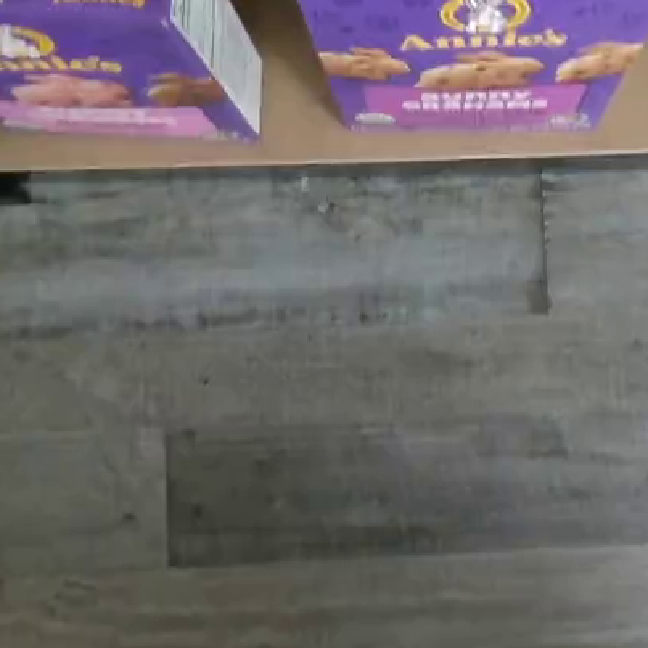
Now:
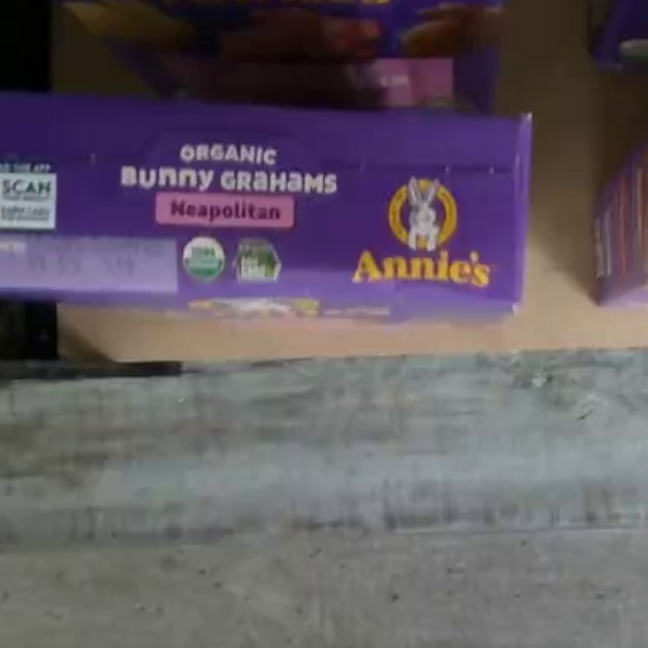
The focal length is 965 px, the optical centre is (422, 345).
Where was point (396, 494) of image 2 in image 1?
[207, 299]
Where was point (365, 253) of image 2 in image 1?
out of view
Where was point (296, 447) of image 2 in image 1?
[126, 262]
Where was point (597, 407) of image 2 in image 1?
[369, 229]
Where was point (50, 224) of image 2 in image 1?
out of view
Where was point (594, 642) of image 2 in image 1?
[363, 413]
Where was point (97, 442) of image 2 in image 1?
out of view
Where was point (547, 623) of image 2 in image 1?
[327, 399]
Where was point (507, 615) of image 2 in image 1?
[295, 393]
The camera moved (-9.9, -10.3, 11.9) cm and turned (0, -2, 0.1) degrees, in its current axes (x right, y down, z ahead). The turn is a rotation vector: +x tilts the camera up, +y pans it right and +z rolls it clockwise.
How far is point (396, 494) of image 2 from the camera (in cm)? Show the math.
Match in image 1: (207, 299)
Lens distortion: small
Without the rotation = (207, 299) rotated by (0, 2, -0.1) degrees = (242, 300)
Parallax in y = 300 − 494 = -194 px
Pixels from centre = 300 − 345 = -45 px
Depth = (focal length × move down − pixels from centre × move ahead) / parallax = (965 × (-10.3) − (-45) × 11.9) / (-194) = (-9939.5 − (-535.5)) / (-194) = -9404 / (-194) = 48.5 cm
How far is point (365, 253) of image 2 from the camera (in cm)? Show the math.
Match in image 1: out of view, so can't triangulate
Depth ≈ 22.0 cm
